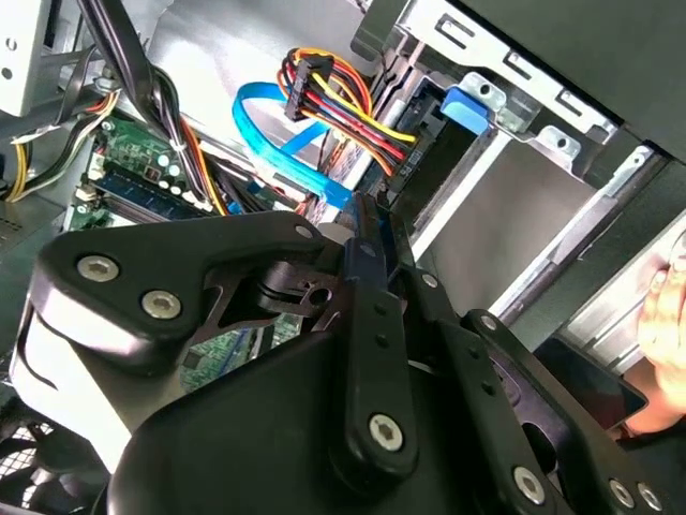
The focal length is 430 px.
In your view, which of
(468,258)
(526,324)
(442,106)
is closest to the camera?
(442,106)

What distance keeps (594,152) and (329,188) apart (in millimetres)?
96

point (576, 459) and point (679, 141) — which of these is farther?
point (679, 141)

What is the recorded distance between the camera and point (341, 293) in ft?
0.344

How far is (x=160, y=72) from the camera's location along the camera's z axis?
0.751 ft

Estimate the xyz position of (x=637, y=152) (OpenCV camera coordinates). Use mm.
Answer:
(102, -35, 145)

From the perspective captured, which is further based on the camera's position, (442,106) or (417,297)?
(442,106)

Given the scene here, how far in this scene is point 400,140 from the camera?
15.4cm

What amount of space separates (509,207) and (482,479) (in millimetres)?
197

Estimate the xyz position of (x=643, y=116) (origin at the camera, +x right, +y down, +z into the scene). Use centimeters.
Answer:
(9.6, -4.4, 13.4)

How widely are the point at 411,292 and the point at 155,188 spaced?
0.248 m

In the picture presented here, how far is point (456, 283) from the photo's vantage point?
264mm

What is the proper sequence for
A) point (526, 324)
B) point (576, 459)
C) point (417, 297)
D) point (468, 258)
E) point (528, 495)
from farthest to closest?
point (468, 258) → point (526, 324) → point (417, 297) → point (576, 459) → point (528, 495)

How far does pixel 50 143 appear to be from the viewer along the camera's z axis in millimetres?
305

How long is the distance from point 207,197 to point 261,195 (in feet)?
0.120

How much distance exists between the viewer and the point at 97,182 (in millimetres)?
287

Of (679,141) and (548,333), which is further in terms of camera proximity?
(548,333)

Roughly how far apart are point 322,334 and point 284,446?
0.030m

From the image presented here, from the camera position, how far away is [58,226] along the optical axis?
0.334 metres

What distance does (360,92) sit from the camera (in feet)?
0.655

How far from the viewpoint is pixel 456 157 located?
0.531ft

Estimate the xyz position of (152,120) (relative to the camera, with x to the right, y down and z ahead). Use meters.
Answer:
(-0.103, -0.073, 0.231)

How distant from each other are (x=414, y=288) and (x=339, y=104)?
73 mm
